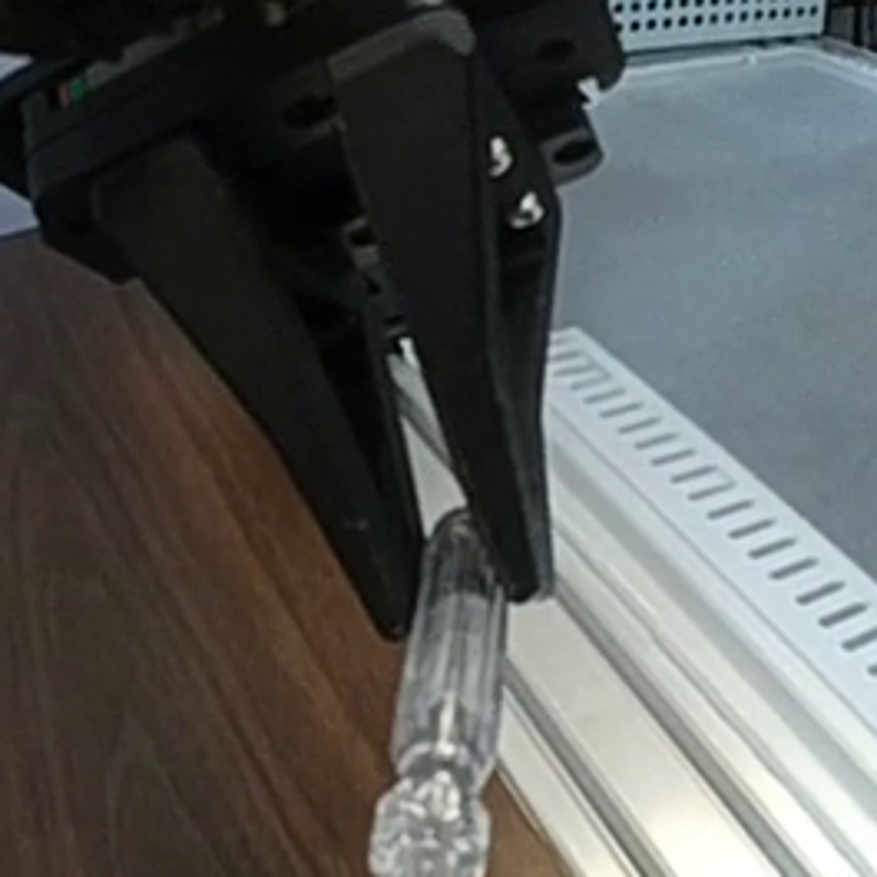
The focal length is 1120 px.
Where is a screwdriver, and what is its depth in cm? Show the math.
Pixel: (431, 838)
Endpoints: (373, 849), (485, 862)
Size in pixels = sqrt((485 - 373)**2 + (862 - 849)**2) = 113 px
Actual size ~ 1.1 cm
Depth = focal length * actual size / size in pixels = 1120 * 1.1 / 113 = 10.9 cm
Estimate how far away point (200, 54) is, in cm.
15.4
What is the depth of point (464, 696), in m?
0.126
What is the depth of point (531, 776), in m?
0.264
